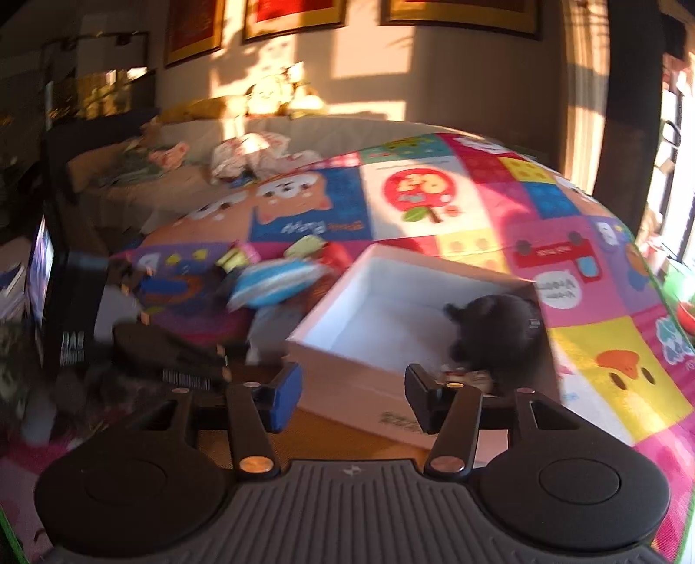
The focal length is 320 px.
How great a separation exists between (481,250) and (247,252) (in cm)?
33.8

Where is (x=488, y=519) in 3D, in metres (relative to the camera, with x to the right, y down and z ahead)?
(0.022, 0.037, 0.040)

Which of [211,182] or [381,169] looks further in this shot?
[211,182]

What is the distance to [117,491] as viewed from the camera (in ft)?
0.127

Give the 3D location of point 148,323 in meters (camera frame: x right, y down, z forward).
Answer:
(-0.150, 0.023, 0.204)

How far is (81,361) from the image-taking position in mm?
145

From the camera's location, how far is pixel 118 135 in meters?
1.617

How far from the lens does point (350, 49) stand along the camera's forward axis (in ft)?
4.134

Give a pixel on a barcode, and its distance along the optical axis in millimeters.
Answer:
(186, 379), 187 millimeters

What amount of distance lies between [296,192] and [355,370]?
41.9 cm

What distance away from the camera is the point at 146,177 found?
50.96 inches

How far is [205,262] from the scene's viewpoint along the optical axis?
43.5 cm

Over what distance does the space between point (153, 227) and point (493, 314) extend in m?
1.191

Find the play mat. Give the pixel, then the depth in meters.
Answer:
[608, 360], 0.305 meters

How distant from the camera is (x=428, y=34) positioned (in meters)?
1.081

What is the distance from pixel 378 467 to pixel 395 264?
0.320 metres

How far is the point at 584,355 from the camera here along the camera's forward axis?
0.315m

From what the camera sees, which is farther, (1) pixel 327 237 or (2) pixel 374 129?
(2) pixel 374 129

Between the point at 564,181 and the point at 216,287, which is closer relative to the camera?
the point at 216,287

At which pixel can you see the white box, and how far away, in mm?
(348, 373), 206 mm
